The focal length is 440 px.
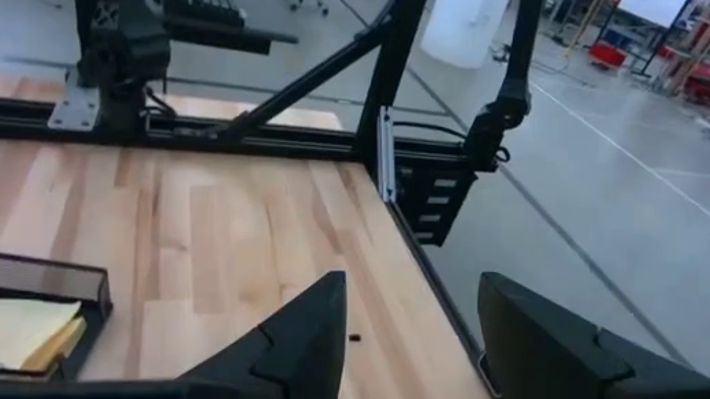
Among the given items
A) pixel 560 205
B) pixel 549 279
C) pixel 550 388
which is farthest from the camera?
pixel 560 205

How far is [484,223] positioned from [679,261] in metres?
1.250

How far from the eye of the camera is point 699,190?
3.451 m

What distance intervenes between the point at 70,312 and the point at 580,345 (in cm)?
43.7

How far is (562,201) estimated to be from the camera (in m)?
2.713

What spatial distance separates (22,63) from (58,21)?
0.678 m

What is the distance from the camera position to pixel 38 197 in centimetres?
50.5

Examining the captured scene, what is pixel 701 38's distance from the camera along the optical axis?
4595mm

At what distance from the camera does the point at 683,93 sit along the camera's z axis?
194.01 inches

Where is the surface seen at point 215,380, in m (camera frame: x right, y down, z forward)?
(-0.018, 0.024, 0.058)

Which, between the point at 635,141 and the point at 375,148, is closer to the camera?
the point at 375,148

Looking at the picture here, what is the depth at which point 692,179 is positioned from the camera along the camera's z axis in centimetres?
360.8

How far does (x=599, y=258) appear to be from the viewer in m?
2.293

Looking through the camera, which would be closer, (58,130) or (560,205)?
(58,130)

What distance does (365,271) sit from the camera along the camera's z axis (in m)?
0.538

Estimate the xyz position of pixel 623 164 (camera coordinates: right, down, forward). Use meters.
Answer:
(2.162, -0.282, 3.467)

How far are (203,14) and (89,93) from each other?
417 millimetres

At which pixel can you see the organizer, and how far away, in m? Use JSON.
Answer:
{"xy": [17, 321], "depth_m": 0.373}
